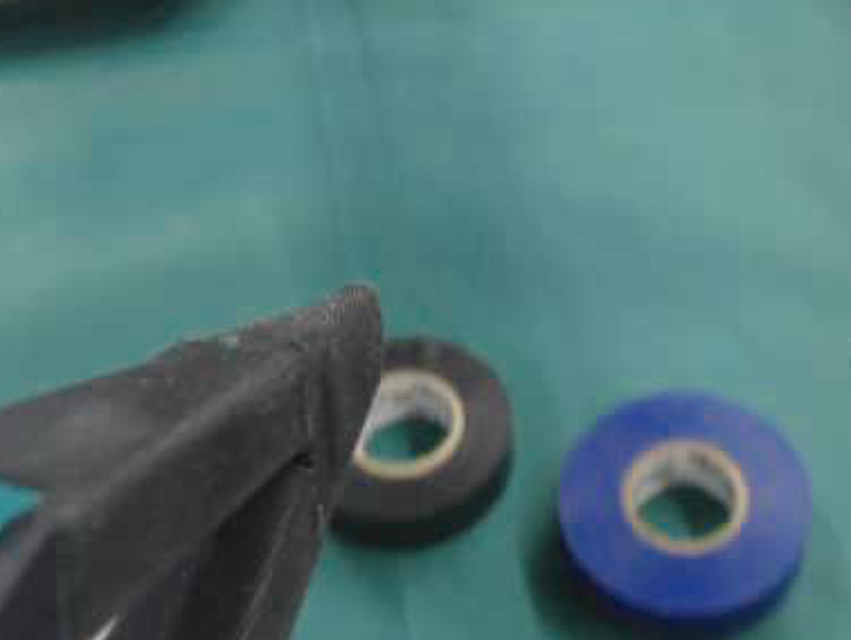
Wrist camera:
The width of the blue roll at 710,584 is 7cm.
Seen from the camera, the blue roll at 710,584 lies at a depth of 41cm.
